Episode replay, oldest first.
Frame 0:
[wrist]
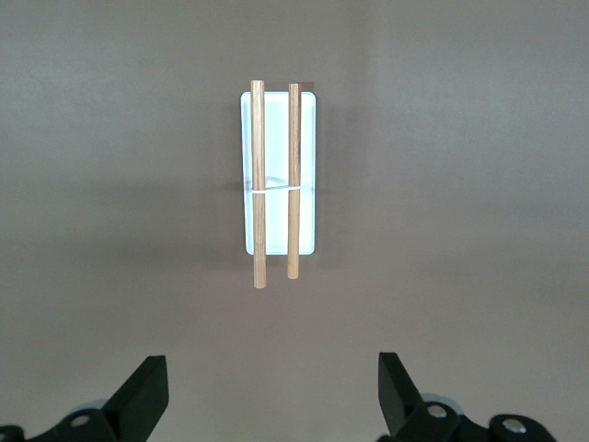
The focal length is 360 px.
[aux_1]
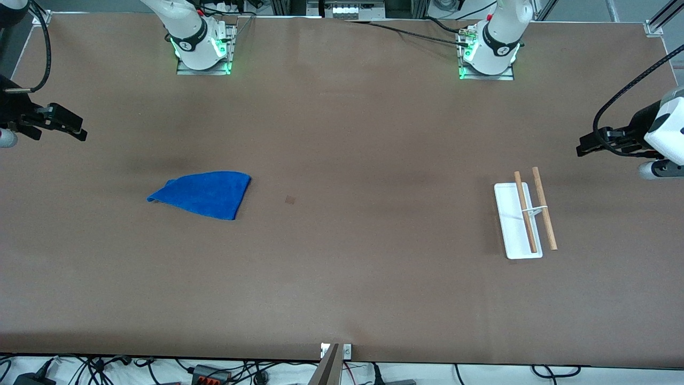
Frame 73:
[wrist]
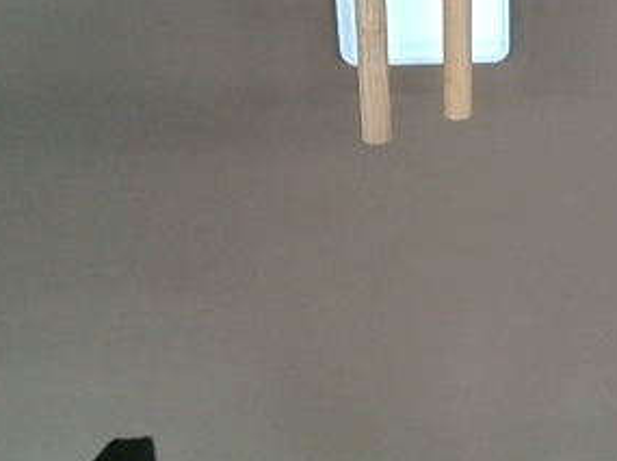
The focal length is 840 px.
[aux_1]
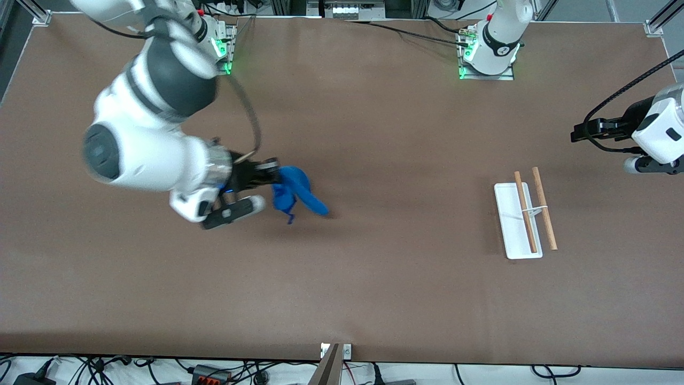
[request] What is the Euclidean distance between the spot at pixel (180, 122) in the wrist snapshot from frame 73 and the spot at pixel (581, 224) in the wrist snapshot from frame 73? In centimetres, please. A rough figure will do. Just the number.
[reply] 28
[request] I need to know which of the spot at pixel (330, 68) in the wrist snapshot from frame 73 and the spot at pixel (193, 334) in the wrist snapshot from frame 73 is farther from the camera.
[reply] spot at pixel (193, 334) in the wrist snapshot from frame 73
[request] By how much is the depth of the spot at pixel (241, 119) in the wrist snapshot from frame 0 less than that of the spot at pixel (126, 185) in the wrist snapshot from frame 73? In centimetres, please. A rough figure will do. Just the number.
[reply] 8
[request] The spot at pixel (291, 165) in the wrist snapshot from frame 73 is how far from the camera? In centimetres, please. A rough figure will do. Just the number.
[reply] 57
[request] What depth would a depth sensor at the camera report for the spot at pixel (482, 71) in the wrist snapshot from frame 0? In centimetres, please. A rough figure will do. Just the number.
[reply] 50
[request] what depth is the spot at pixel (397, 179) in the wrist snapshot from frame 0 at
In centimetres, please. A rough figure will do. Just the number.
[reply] 54
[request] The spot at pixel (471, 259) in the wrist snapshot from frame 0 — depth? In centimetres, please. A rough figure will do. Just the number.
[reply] 57
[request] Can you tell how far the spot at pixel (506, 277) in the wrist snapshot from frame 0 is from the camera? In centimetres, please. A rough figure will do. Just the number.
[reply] 58
